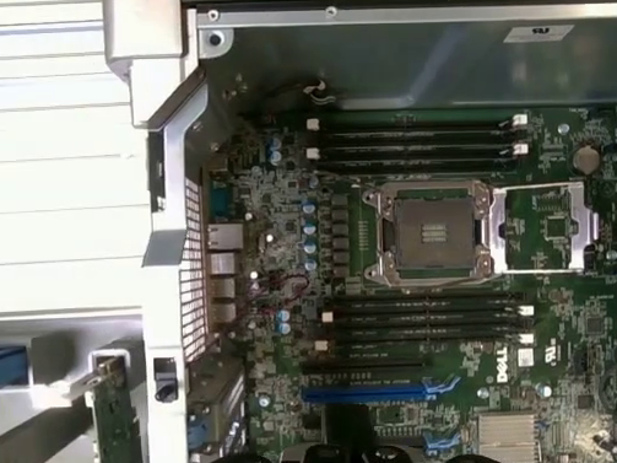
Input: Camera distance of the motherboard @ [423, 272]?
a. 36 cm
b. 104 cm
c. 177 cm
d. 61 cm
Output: a
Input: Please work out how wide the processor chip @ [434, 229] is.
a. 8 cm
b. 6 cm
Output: b
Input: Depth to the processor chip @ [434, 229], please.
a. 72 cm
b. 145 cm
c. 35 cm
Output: c
